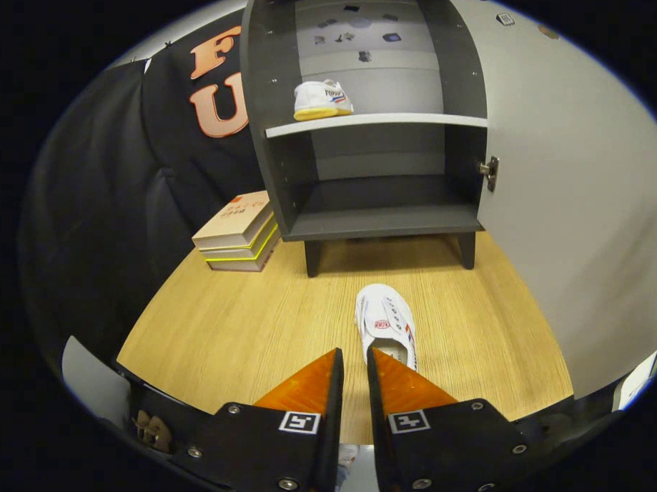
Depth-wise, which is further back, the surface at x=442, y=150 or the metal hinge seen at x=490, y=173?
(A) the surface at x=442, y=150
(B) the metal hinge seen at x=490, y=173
(A) the surface at x=442, y=150
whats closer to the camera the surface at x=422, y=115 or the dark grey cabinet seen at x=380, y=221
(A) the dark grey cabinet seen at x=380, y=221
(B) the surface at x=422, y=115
(B) the surface at x=422, y=115
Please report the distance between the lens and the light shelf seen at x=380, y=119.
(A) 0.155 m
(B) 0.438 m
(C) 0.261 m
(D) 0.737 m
(C) 0.261 m
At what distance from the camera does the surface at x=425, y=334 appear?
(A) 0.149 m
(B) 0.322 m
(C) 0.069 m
(B) 0.322 m
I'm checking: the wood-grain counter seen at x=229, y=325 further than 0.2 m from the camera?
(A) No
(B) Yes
(B) Yes
